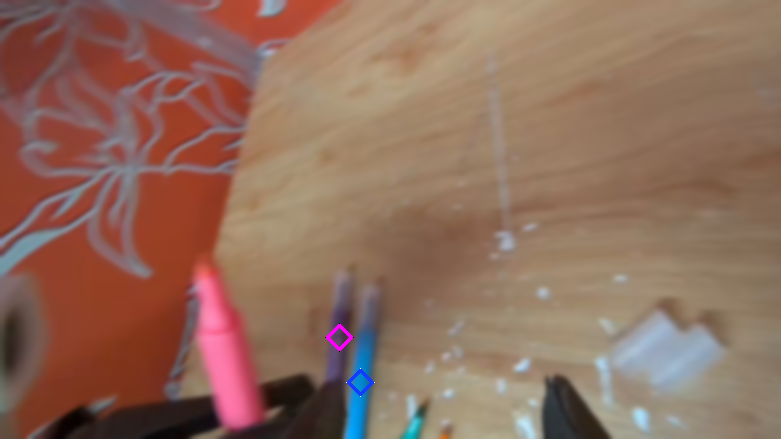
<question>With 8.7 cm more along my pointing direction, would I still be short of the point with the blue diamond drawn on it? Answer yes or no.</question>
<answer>Yes</answer>
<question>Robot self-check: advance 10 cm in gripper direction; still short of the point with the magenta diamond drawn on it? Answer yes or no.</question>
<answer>Yes</answer>
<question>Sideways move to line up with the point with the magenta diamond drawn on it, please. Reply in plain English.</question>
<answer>9.4 cm to the left or so.</answer>
